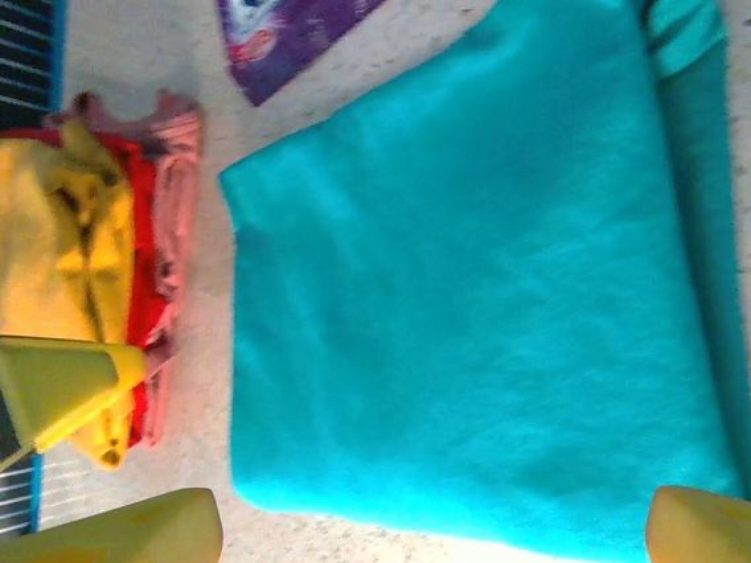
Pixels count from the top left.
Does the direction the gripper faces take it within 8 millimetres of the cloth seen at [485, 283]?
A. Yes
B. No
B

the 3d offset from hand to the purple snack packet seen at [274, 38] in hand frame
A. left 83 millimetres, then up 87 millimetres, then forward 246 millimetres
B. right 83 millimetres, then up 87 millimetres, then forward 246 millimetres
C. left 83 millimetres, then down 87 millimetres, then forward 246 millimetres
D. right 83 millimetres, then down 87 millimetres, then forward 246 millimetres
A

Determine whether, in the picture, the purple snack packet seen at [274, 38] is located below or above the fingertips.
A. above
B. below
A

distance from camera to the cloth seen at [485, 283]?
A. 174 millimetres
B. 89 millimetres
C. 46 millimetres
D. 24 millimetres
A

